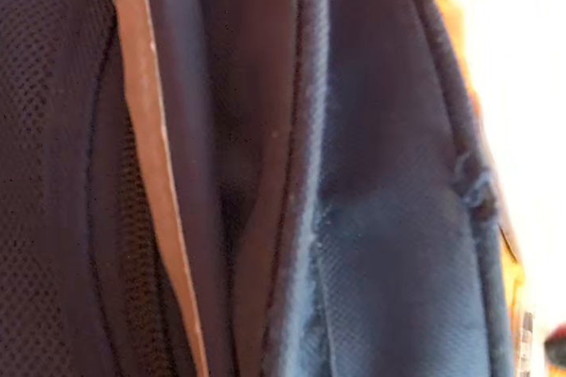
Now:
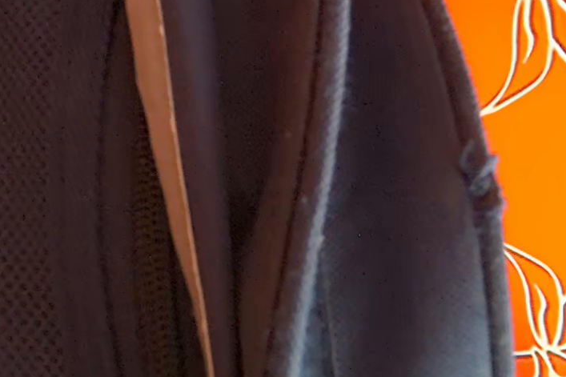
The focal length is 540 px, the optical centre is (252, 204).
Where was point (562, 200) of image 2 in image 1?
out of view
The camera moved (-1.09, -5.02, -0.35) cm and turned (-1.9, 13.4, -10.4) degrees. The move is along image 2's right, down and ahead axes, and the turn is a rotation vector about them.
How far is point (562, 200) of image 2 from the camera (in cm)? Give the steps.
Match in image 1: out of view, so can't triangulate
Depth by eye ≈ 68.8 cm
